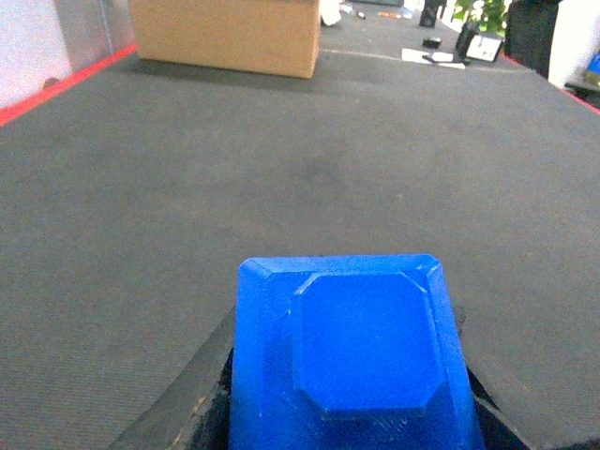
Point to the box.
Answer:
(224, 32)

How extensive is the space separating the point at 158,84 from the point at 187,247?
0.60m

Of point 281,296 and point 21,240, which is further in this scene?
point 21,240

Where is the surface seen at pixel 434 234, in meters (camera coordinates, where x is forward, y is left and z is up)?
(0.499, -0.166, -0.001)

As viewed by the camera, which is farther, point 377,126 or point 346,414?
point 377,126

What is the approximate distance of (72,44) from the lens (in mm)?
872

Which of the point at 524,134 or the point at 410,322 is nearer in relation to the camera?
the point at 410,322

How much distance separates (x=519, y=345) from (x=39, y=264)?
1.608 feet

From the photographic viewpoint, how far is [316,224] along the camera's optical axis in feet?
1.61

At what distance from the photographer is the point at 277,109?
812 mm

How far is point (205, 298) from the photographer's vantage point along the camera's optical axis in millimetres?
375

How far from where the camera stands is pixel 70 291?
36.7 cm

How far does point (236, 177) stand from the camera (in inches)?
22.43

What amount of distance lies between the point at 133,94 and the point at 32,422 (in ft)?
2.34

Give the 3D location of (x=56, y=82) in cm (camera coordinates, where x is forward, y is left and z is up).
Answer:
(83.1, 55.5, 33.7)

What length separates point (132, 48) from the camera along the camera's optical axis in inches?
42.62

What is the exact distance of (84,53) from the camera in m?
0.92

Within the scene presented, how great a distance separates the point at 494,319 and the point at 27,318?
1.462 feet
